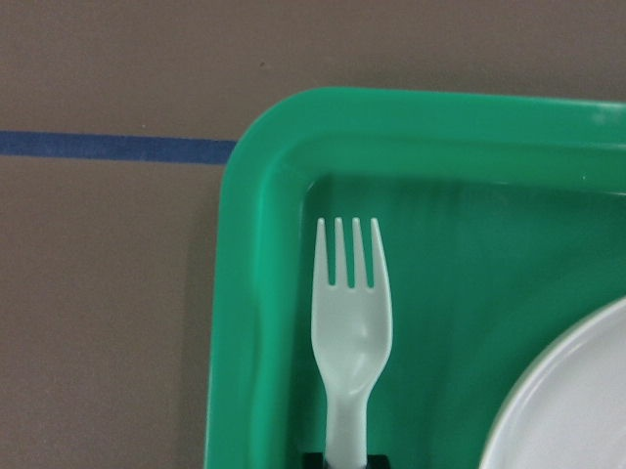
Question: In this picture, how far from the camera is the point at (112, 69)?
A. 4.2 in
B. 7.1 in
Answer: B

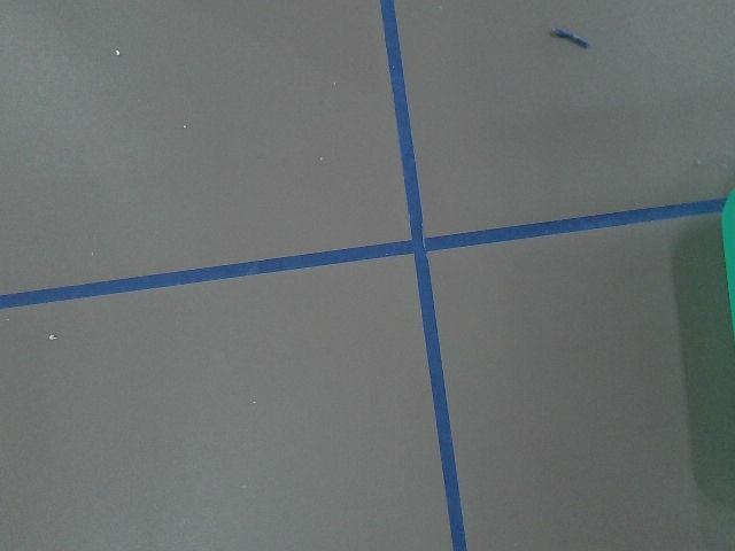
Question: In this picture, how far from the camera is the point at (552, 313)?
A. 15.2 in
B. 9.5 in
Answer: A

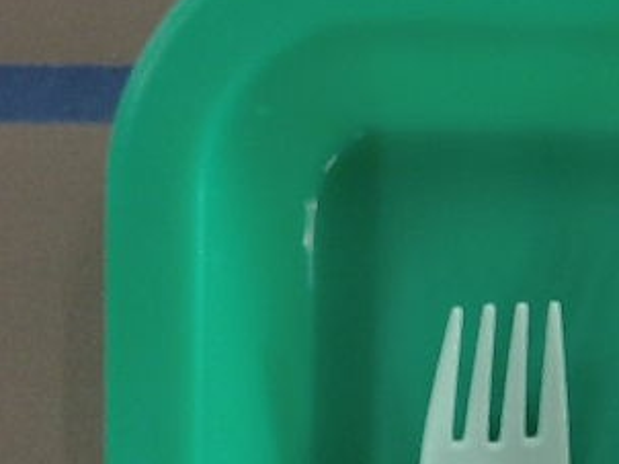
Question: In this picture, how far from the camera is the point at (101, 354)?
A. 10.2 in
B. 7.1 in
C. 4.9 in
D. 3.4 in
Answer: B

